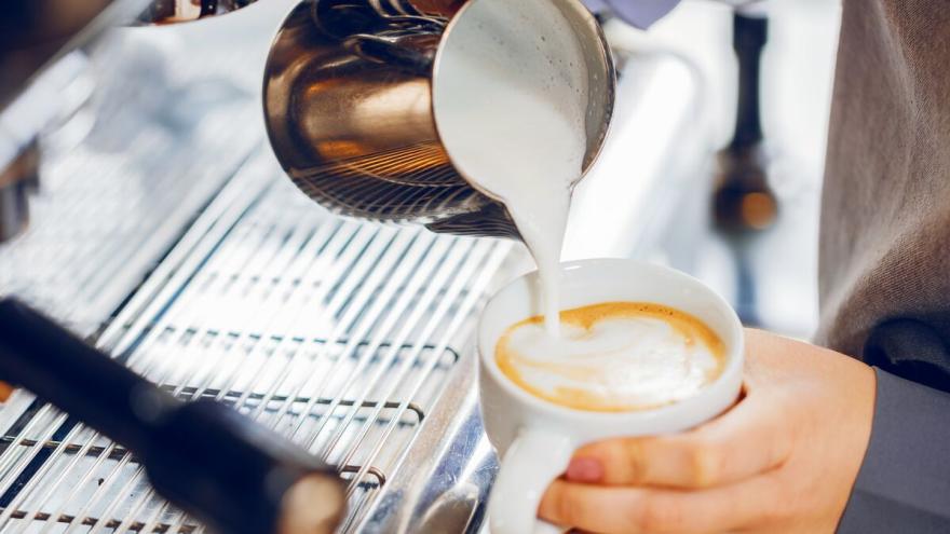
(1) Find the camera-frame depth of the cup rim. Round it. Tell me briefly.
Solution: The scene depth at the cup rim is 48cm.
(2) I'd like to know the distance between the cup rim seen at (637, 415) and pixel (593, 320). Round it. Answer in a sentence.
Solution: The cup rim seen at (637, 415) and pixel (593, 320) sit about 9cm from each other.
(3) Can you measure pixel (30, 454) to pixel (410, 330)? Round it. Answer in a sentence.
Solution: The direct distance between pixel (30, 454) and pixel (410, 330) works out to 16cm.
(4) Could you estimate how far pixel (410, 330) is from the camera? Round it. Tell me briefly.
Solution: The distance from the camera to pixel (410, 330) is 61cm.
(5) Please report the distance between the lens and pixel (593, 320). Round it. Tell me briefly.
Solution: Along the camera's viewing axis, pixel (593, 320) is 57cm out.
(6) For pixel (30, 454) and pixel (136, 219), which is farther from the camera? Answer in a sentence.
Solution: Out of pixel (30, 454) and pixel (136, 219), the one further from the camera is pixel (136, 219).
